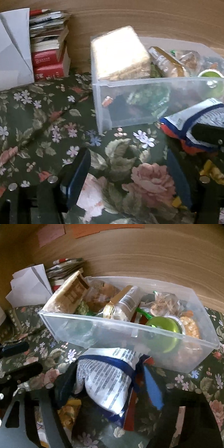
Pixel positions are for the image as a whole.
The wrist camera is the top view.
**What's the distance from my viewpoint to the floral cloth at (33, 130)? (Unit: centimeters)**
17.1 cm.

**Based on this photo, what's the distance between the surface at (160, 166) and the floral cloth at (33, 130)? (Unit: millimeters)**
161 mm.

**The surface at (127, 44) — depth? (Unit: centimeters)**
14.6 cm.

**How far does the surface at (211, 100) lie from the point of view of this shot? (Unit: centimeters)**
15.2 cm.

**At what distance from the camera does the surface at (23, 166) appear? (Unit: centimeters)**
14.7 cm.

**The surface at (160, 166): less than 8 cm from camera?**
No.

